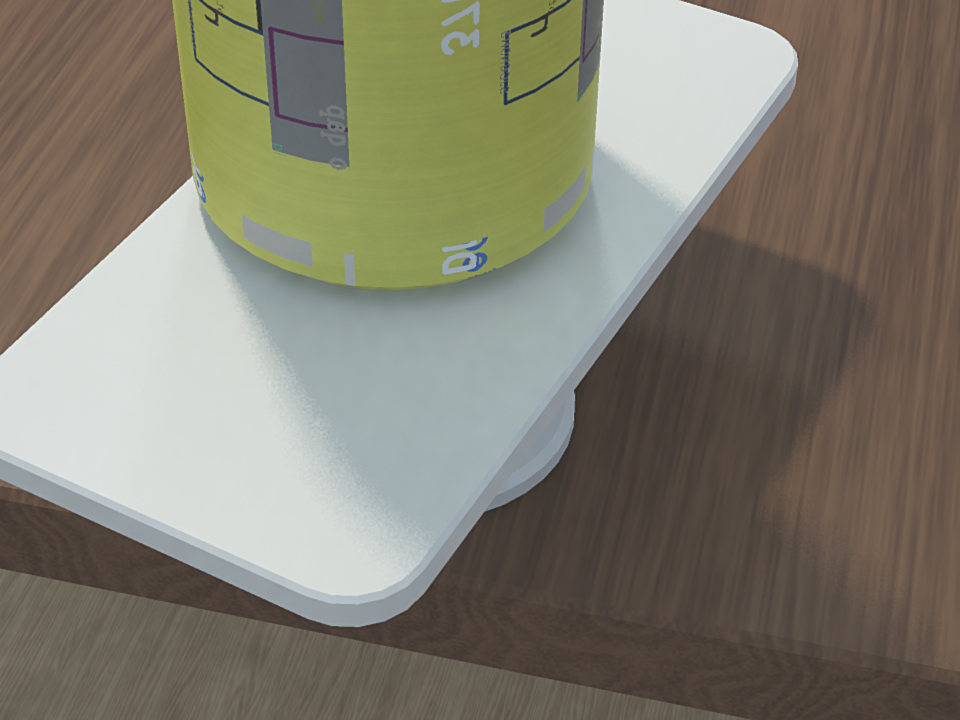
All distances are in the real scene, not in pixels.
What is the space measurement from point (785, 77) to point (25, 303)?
0.615 feet

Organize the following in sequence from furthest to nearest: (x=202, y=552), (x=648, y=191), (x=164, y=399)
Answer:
(x=648, y=191) → (x=164, y=399) → (x=202, y=552)

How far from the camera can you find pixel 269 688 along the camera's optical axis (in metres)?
1.377

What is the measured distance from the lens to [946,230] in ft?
1.601

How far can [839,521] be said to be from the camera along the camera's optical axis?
16.40 inches

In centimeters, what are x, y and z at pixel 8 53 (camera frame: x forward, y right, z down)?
(54.0, -13.2, -8.6)

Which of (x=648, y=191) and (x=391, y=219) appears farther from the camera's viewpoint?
(x=648, y=191)

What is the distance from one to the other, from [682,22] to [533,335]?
11.3cm

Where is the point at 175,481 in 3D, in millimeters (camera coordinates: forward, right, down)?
(341, -54, 21)

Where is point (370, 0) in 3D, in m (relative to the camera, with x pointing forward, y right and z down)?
(0.325, -0.018, -0.061)

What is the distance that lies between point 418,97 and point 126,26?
0.234 m

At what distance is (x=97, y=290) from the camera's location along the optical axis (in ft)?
1.238

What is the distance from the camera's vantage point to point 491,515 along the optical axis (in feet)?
1.367

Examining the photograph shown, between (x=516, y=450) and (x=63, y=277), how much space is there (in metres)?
0.167

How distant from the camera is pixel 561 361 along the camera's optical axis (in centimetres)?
36.4

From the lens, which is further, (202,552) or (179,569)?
(179,569)

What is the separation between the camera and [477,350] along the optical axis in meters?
0.366

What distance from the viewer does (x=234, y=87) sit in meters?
0.350

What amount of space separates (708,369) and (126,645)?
1.023 metres

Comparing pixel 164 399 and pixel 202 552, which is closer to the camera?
pixel 202 552

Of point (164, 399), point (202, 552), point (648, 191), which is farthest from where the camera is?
point (648, 191)

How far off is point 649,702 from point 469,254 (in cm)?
104.5

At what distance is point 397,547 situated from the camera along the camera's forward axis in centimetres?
33.0
